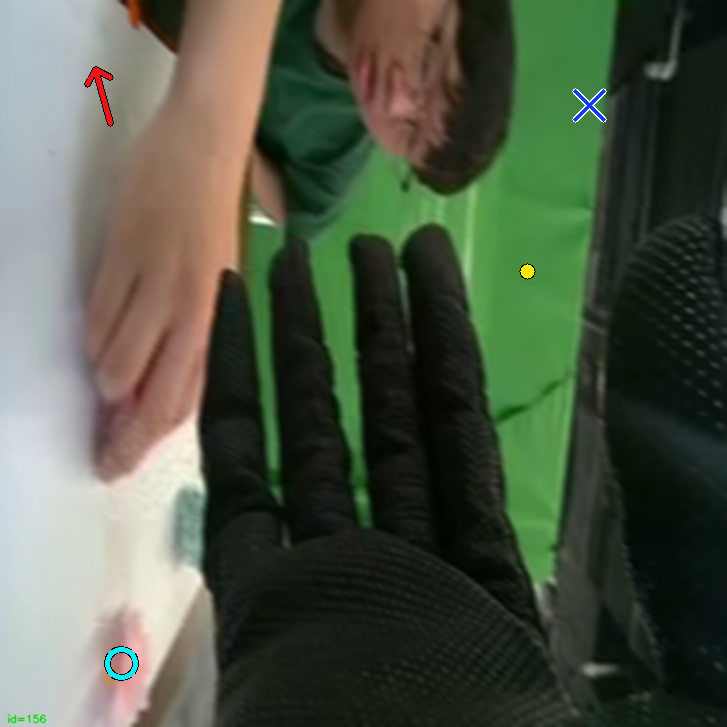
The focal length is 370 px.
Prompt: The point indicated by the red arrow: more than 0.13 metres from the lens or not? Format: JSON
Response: {"value": true}

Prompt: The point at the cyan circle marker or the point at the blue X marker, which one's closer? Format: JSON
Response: {"value": "point at the cyan circle marker"}

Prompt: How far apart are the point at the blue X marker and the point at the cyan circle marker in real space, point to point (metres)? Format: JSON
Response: {"value_m": 1.82}

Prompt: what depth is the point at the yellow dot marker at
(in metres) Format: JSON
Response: {"value_m": 1.59}

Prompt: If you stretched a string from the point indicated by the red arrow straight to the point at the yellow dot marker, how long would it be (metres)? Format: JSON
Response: {"value_m": 1.63}

